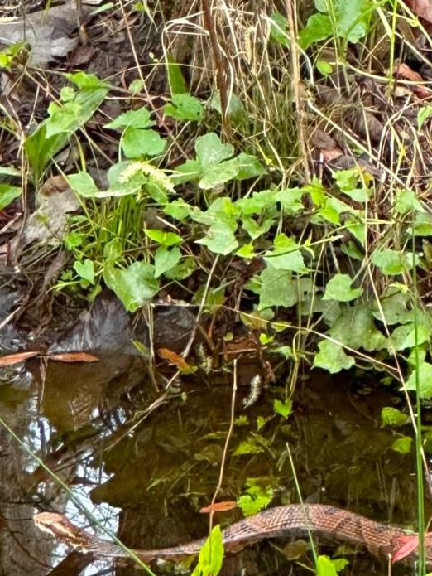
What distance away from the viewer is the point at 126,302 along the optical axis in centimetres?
348

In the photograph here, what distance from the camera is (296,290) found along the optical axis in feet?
11.3

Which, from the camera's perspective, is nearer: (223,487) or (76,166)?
(223,487)

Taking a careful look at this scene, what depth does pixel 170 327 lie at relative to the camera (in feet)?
12.1

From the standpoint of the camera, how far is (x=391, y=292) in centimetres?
340

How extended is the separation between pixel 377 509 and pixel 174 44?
1663 millimetres

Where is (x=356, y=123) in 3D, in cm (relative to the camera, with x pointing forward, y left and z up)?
(372, -44, 52)

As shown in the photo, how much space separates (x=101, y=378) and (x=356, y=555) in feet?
3.29

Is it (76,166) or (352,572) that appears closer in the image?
(352,572)

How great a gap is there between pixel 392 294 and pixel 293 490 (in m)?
0.63

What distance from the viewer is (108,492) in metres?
3.26

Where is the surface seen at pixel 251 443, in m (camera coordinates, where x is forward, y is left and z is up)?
(3.34, -0.10, -0.44)

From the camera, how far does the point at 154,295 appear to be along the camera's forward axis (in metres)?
3.55

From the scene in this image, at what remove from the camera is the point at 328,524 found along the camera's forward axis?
304cm

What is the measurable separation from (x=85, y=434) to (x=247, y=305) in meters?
0.64

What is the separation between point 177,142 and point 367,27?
2.30ft

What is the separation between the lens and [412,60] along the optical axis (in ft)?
12.8

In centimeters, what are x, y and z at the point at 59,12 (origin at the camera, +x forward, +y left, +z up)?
(425, 56, 99)

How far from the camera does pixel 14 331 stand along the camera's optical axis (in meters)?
3.74

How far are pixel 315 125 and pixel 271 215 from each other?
334mm

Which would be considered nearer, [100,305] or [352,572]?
[352,572]
